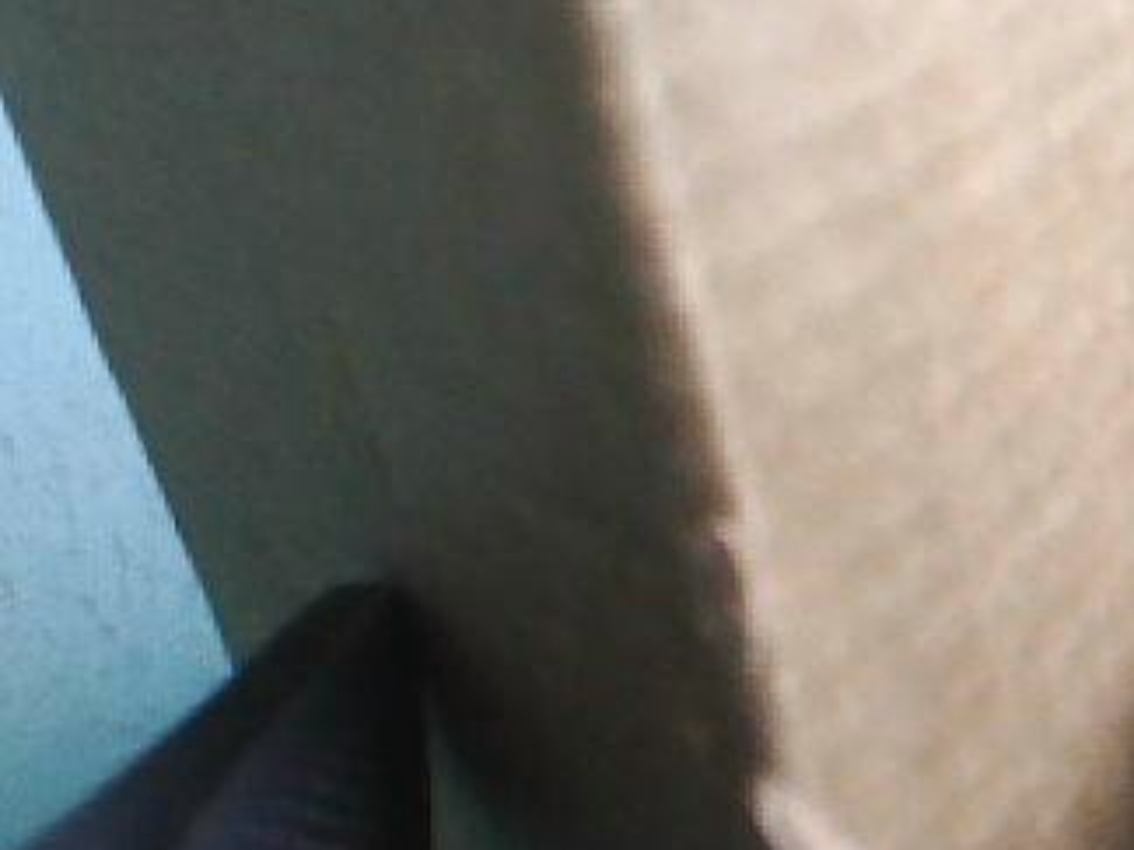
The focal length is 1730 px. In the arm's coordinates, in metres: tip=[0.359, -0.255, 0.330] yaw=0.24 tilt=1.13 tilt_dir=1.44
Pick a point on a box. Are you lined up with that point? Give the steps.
Box: at (736, 57)
Spot straight below the gripper: (848, 696)
Gap right in the image ≈ -0.037 m
Gap up in the image ≈ 0.008 m
Image right, in the arm's axes = (cos(yaw), sin(yaw)) = (cos(0.24), sin(0.24)) = (0.971, 0.238)
Image up, in the arm's axes = (-sin(yaw), cos(yaw)) = (-0.238, 0.971)
Move = gap right × image right + gap up × image up = -0.037 × (0.971, 0.238) + 0.008 × (-0.238, 0.971) = (-0.038, -0.001) m
New position = tip + move = (0.359, -0.255) + (-0.038, -0.001) = (0.321, -0.256) m
Length of the move = √((-0.038)² + (-0.001)²) = 0.038 m
Lined up (within 0.02 m)? 0.038 ≥ 0.02, so no
